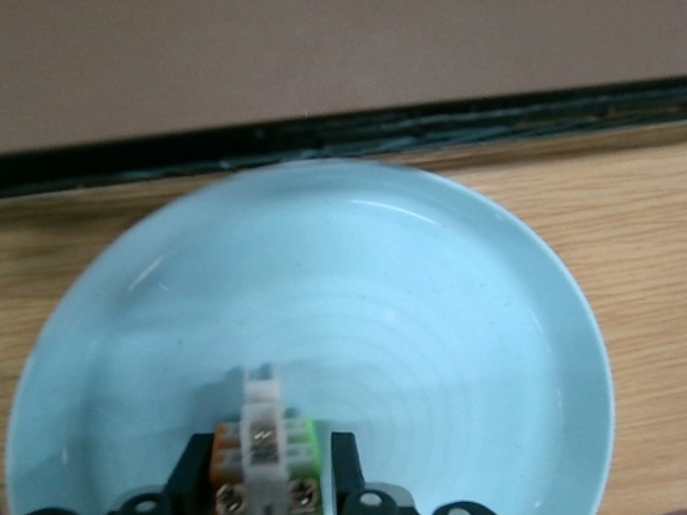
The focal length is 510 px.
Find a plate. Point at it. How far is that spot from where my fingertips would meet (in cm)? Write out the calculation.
Where the fingertips would meet: at (273, 462), depth: about 16.4 cm
Plate: at (425, 329), depth: about 16.9 cm
Ahead = object depth - fingertip depth = 16.9 - 16.4 = 0.5 cm
Right of the fingertips: about 5.0 cm
Down from the fingertips: about -4.3 cm
Straight-line distance = sqrt(ahead^2 + right^2 + down^2) = sqrt(0.5^2 + 5.0^2 + (-4.3)^2) = 6.6 cm
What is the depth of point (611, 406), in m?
0.17
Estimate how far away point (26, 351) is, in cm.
15.7
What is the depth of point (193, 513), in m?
0.13
